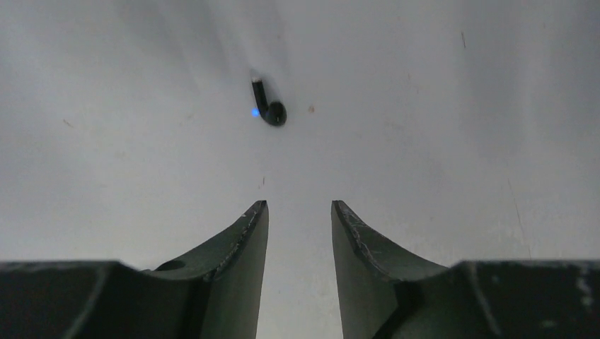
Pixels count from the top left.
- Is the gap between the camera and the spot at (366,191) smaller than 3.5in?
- no
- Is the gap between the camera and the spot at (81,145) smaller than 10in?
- yes
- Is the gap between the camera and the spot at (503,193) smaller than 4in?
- no
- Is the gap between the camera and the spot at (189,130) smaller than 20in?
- yes
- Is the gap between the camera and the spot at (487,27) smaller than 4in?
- no
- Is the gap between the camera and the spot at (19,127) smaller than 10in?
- yes
